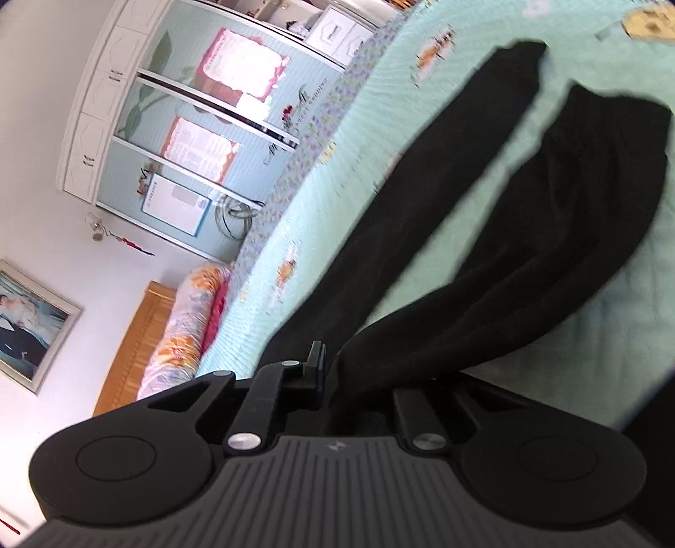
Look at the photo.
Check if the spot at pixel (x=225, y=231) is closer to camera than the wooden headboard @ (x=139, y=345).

no

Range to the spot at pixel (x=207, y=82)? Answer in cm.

It's about 199.6 centimetres away.

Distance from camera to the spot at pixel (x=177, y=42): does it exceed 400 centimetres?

no

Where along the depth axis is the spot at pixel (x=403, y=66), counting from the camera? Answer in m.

Looks like 0.597 metres.

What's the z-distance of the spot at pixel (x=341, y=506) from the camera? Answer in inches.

Close to 1.6 inches.

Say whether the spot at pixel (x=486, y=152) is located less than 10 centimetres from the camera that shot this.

no

